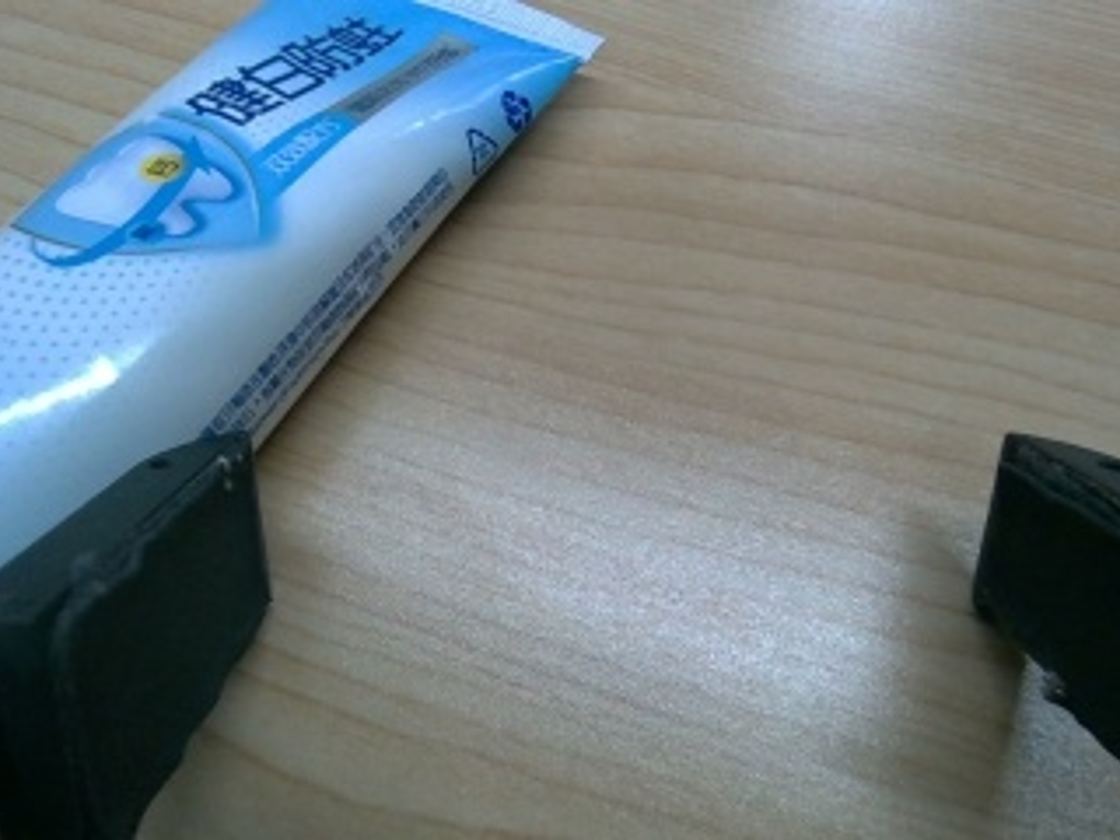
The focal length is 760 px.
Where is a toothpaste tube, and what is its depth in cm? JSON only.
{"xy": [141, 316], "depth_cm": 8.7}
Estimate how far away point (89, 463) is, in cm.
8.1
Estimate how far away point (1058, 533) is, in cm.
7.4
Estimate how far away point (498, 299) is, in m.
0.121
